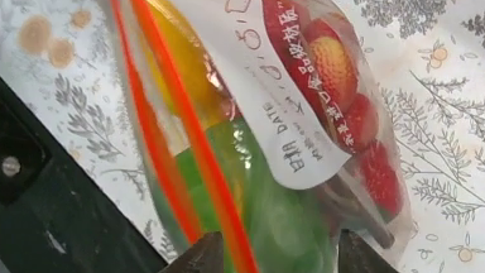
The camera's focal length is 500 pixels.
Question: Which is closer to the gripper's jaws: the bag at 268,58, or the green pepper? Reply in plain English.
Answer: Of the bag at 268,58 and the green pepper, the one the claw is nearest to is the green pepper.

